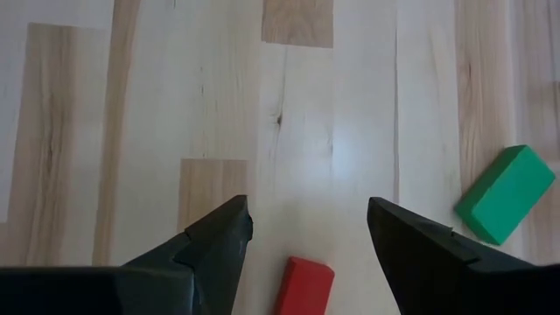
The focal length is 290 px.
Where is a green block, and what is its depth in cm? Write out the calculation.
Location: (505, 194)
Edge pixels: (472, 231), (537, 155)
Size in pixels = sqrt((537 - 472)^2 + (231 - 155)^2) = 100 px
True size ≈ 6.3 cm
Depth = focal length * true size / size in pixels = 290 * 6.3 / 100 = 18.3 cm
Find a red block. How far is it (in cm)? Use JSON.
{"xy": [304, 284], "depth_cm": 15.0}
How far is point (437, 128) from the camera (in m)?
0.185
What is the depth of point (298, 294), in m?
0.149
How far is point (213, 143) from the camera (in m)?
0.165
